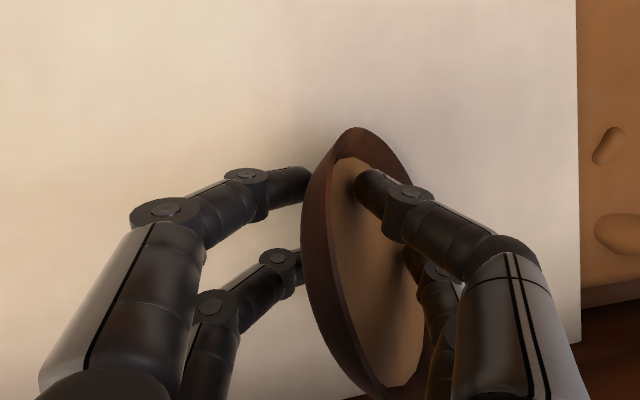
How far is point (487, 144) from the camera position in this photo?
186mm

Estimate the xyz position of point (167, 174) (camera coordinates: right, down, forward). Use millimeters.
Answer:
(-81, -14, 156)

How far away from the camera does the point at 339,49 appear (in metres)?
0.166

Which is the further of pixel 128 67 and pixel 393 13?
pixel 393 13

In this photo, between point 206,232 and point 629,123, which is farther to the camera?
point 629,123

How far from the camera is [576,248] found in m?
0.205

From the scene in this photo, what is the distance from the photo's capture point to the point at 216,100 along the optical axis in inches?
6.18

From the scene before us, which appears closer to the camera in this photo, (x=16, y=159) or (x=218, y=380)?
(x=218, y=380)

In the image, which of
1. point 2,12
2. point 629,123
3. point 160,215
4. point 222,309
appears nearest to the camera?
point 160,215

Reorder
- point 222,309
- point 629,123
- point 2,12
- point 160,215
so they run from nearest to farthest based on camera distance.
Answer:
1. point 160,215
2. point 222,309
3. point 2,12
4. point 629,123

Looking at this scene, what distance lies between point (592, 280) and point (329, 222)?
24.7 cm

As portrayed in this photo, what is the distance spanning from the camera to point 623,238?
208 millimetres

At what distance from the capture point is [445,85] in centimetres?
17.8

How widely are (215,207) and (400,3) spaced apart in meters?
0.161

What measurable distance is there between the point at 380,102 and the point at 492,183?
0.091 metres

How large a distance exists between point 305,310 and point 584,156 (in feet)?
0.722

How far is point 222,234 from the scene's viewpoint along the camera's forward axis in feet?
0.299

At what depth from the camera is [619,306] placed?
0.834 ft

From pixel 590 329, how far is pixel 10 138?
39.4 cm

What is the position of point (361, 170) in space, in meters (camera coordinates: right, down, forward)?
(0.020, -0.014, 0.144)

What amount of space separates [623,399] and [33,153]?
342mm

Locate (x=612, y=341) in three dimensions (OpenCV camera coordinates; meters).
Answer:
(0.212, 0.103, 0.212)

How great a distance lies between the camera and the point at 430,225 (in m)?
0.089
